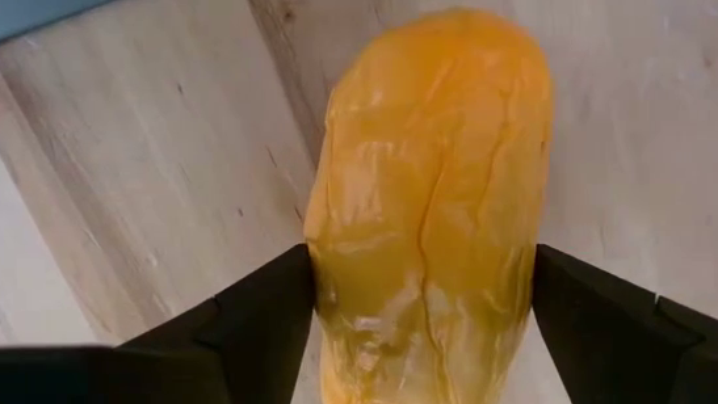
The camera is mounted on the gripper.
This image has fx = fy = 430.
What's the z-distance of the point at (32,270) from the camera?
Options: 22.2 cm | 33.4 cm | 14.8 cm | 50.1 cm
14.8 cm
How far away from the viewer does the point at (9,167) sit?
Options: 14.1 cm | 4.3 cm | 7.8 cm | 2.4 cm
14.1 cm
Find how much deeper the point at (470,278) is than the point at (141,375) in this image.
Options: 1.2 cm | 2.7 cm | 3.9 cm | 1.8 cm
3.9 cm
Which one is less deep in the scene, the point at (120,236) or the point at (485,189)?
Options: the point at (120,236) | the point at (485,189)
the point at (485,189)
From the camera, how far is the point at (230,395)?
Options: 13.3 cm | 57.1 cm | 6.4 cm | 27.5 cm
6.4 cm
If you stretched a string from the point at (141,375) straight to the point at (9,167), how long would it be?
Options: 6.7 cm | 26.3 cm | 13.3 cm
13.3 cm
